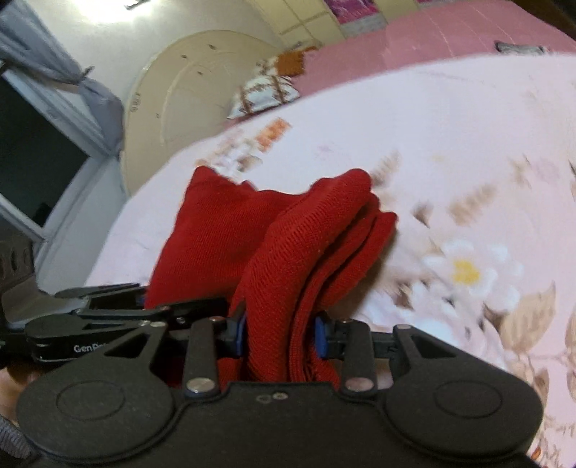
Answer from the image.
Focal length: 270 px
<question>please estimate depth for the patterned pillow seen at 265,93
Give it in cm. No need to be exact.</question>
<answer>About 125 centimetres</answer>
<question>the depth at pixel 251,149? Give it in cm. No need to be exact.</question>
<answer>About 44 centimetres</answer>
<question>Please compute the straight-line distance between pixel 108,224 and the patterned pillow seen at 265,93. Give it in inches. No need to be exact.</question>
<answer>About 40 inches</answer>
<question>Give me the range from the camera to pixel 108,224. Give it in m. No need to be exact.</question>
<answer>About 1.09 metres</answer>
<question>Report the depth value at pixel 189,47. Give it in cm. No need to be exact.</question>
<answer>About 137 centimetres</answer>
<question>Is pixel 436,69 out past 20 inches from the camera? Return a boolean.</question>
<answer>False</answer>
